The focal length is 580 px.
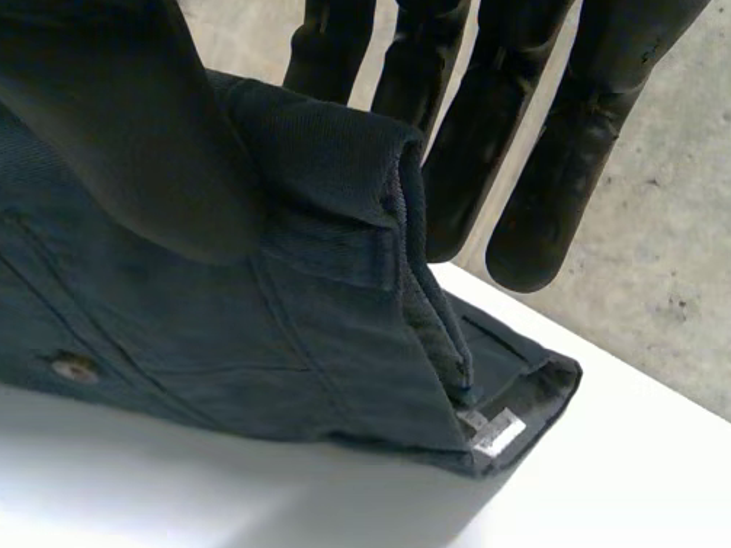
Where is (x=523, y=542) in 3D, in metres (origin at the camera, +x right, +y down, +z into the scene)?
(0.082, 0.139, 0.297)

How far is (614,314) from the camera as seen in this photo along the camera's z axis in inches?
22.97

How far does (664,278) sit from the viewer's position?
0.554 m

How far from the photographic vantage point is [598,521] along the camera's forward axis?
1.086ft

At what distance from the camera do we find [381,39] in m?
0.677

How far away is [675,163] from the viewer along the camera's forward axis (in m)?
0.535

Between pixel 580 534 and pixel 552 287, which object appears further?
pixel 552 287

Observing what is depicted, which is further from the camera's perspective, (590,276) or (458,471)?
(590,276)

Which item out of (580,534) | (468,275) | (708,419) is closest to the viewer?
(580,534)

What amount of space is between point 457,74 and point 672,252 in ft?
0.944

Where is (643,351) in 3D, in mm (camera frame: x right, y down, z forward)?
(275, 76, 573)

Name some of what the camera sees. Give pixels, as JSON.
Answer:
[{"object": "small white label", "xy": [491, 432]}, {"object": "folded waistband", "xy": [324, 221]}]

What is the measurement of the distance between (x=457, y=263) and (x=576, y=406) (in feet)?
0.827

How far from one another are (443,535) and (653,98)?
0.450 meters

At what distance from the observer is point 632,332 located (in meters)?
0.577

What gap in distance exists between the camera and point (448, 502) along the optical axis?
302mm

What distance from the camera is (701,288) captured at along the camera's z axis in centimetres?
53.9
